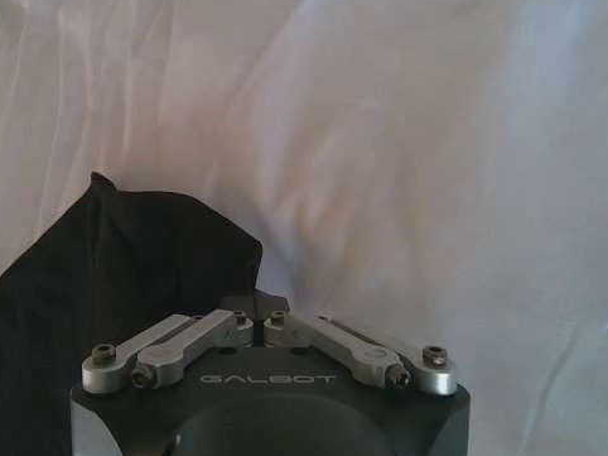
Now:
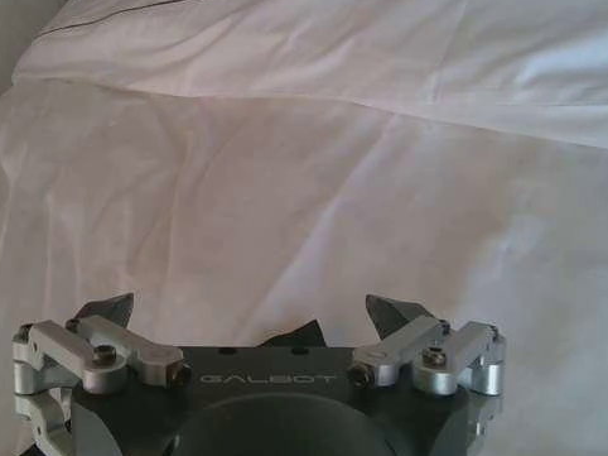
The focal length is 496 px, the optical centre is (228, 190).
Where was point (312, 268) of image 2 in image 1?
out of view
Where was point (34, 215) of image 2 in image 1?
[47, 34]
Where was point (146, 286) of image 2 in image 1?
[150, 60]
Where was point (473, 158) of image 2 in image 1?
out of view
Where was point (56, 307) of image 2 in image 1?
[68, 114]
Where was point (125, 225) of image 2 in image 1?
[131, 15]
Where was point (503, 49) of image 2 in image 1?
out of view
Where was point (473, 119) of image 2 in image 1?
out of view
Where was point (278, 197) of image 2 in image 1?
out of view
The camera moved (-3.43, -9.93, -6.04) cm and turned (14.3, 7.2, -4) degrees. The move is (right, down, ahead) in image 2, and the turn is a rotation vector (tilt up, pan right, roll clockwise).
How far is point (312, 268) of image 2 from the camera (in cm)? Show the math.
Same point in image 1: out of view, so can't triangulate
Estimated depth ≈ 38.6 cm
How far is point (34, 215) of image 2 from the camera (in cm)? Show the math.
Same point in image 1: (47, 34)
Lens distortion: small
Without the rotation = (47, 34) rotated by (-14.3, -7.2, 4) degrees = (-9, 144)
Parallax in y = 144 − 215 = -71 px
Pixels from centre = 144 − 190 = -46 px
Depth = (focal length × move down − pixels from centre × move ahead) ÷ parallax = (496 × (-9.93) − (-46) × (-6.04)) ÷ (-71) = (-4925.28 − 277.84) ÷ (-71) = -5203.12 ÷ (-71) = 73.3 cm
